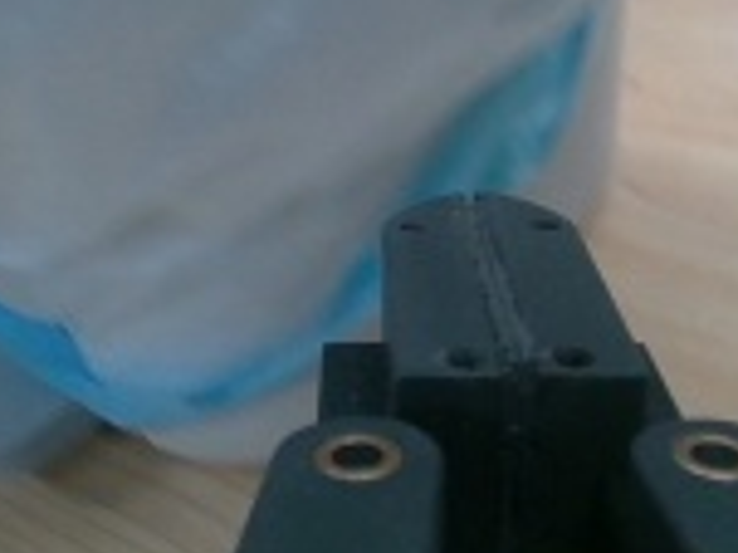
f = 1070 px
Estimate the depth separation of point 515,12 relative to point 183,26. 1.1in
So how far away from us is point 207,550 in this picture? 9.6in
Which is nearer to the camera, would you say: point 686,296 or point 603,447? point 603,447
Tell me which of point 349,159 and point 202,70 sits nearer to the lens. point 202,70
